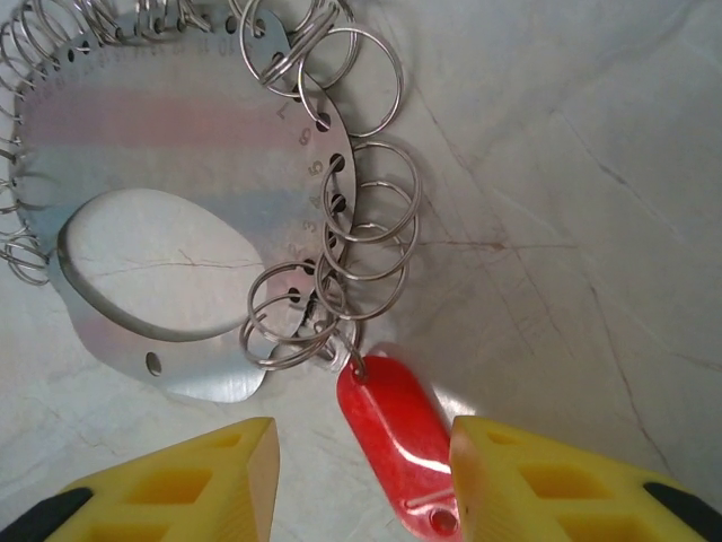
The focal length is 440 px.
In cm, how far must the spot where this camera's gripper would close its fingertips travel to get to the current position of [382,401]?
1.4

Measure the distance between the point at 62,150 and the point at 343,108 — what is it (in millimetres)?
131

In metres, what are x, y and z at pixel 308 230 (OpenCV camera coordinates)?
(-0.012, -0.011, 0.114)

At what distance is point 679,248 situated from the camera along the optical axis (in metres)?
0.073

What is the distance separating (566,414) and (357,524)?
0.230 feet

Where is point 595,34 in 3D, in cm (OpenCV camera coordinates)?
(4.0, -4.0, 7.4)

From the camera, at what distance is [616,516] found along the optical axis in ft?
0.188

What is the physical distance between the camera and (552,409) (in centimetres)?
8.9

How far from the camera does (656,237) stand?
7.5 cm

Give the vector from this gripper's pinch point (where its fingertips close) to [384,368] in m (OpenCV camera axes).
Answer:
(0.005, -0.012, 0.014)

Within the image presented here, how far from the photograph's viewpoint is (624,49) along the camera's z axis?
7.2 centimetres

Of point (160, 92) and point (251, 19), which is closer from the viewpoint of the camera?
point (251, 19)

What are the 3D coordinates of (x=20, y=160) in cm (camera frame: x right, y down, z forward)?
(-14.6, -4.9, 19.1)

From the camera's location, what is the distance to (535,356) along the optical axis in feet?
0.292

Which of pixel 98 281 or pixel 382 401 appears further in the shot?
pixel 98 281

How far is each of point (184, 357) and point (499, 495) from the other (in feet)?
0.396

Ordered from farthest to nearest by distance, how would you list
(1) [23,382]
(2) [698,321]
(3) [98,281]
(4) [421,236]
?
(1) [23,382] → (3) [98,281] → (4) [421,236] → (2) [698,321]

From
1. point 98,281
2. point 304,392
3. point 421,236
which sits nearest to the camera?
point 421,236

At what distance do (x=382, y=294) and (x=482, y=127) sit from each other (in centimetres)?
4.3

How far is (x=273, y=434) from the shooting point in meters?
0.090

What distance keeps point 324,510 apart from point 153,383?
8.2cm

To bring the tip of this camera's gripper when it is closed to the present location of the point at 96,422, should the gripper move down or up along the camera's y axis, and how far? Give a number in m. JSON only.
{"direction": "down", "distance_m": 0.033}

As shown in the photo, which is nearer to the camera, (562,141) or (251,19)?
(562,141)

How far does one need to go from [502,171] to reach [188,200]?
0.095 m

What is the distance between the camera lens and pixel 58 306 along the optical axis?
19.8cm

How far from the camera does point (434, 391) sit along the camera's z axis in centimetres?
10.3

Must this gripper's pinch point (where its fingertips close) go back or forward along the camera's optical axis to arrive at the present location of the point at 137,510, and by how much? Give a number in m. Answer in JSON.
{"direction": "back", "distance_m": 0.034}
